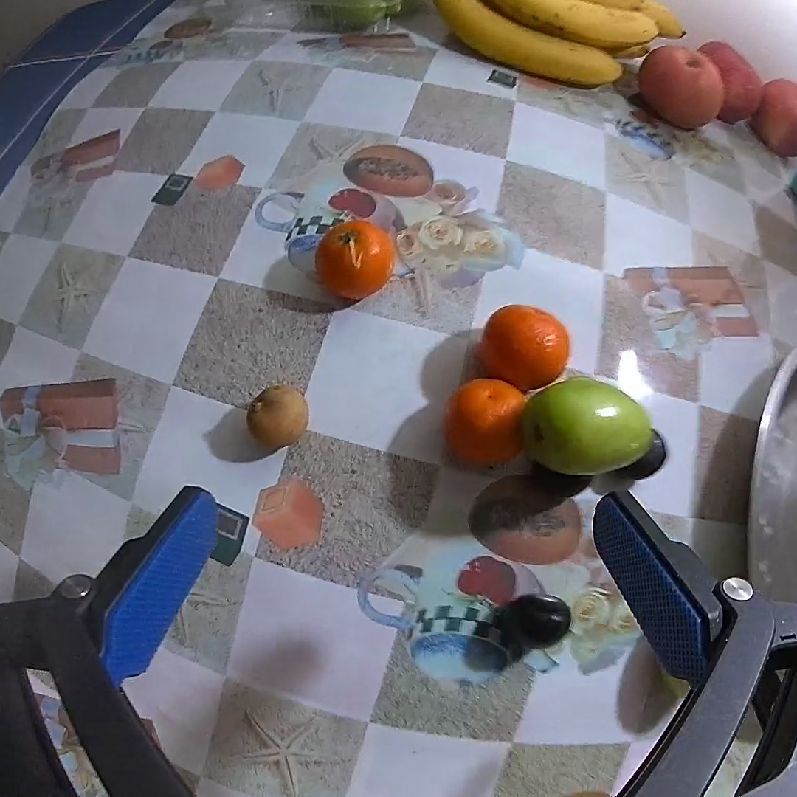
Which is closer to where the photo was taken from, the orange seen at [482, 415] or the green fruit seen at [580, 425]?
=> green fruit
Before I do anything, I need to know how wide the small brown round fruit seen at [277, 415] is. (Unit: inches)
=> 1.1
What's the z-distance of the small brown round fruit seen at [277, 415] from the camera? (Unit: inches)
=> 6.9
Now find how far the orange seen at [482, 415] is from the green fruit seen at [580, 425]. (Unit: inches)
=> 1.6
